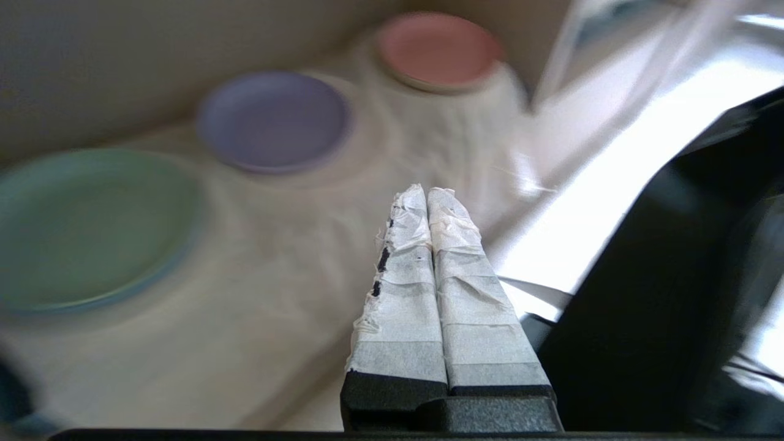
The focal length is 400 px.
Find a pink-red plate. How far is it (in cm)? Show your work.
Position in the image: (439, 49)
Edge pixels: (378, 42), (497, 62)
Size in pixels = sqrt((497 - 378)^2 + (62 - 42)^2) = 121 px
Real size ≈ 19.7 cm
Distance from the camera = focal length * real size / size in pixels = 400 * 19.7 / 121 = 65.1 cm
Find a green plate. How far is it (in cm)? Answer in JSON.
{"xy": [101, 206], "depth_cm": 40.3}
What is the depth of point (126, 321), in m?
0.339
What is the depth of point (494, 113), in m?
0.664
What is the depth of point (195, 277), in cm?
38.3
